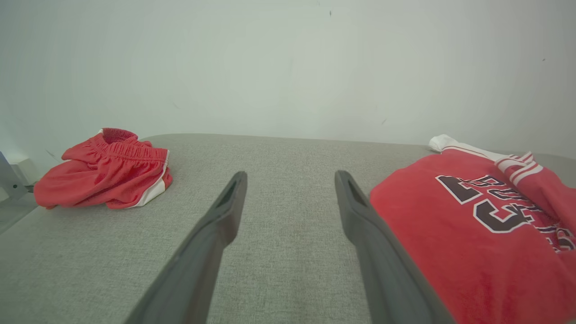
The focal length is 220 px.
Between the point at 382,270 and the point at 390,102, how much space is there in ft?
2.023

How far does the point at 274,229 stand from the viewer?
23.9 cm

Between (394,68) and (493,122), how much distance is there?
0.348 m

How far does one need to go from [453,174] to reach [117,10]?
783mm

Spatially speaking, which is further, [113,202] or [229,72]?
[229,72]

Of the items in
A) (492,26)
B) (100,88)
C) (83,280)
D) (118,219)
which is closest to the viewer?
(83,280)

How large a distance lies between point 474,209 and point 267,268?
23.0 centimetres

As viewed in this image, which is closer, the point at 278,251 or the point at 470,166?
the point at 278,251

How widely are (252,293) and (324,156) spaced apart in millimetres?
255

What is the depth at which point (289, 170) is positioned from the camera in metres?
0.336

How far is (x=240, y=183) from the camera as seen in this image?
101 mm

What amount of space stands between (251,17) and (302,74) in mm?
175

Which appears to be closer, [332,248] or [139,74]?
[332,248]

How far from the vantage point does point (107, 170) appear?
0.811 ft

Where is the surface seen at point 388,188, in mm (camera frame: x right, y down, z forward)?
(127, 21, 270)

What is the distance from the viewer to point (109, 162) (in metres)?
0.251

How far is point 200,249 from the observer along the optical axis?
0.068m

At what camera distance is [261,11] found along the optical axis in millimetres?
496

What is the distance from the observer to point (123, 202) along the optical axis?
0.257 metres

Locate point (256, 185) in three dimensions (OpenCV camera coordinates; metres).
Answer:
(-0.041, 0.019, 0.303)

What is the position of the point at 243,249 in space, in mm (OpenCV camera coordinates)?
(-44, 78, 219)

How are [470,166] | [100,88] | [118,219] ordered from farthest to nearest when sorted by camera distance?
[100,88] → [470,166] → [118,219]

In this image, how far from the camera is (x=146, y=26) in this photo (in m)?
0.518
